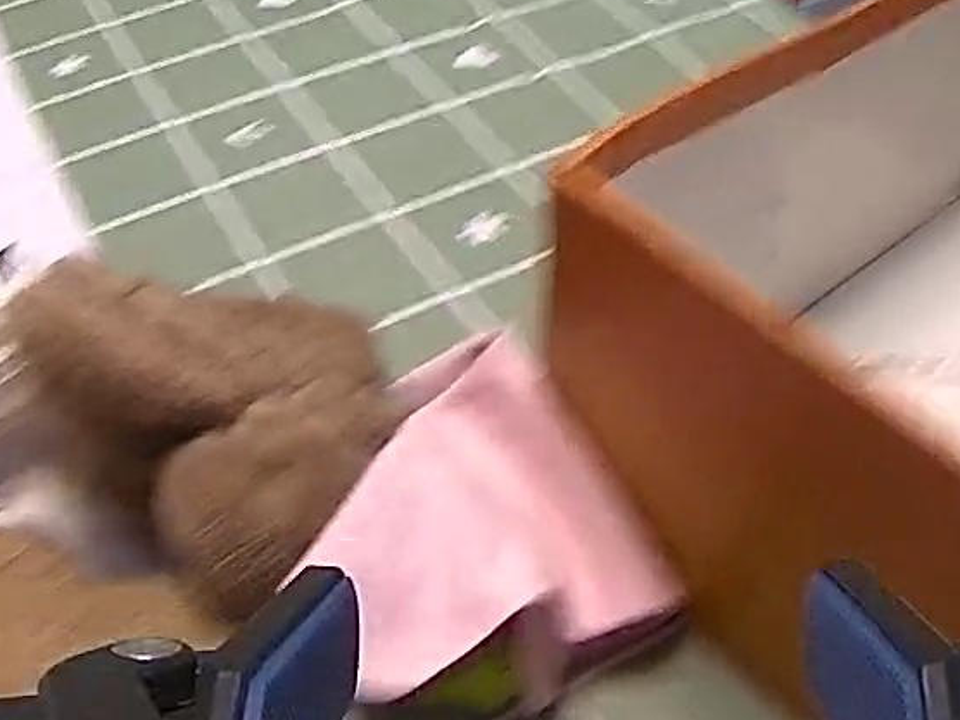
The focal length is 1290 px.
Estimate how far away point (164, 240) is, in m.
0.438
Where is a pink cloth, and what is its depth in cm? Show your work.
Position in the image: (484, 522)
Endpoints: (390, 441), (555, 694)
Size in pixels = √((555 - 390)² + (694 - 441)²) = 302 px
True size ≈ 7.2 cm
Depth = focal length · true size / size in pixels = 1290 · 7.2 / 302 = 30.8 cm
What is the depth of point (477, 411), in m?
0.330
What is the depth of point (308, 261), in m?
0.433
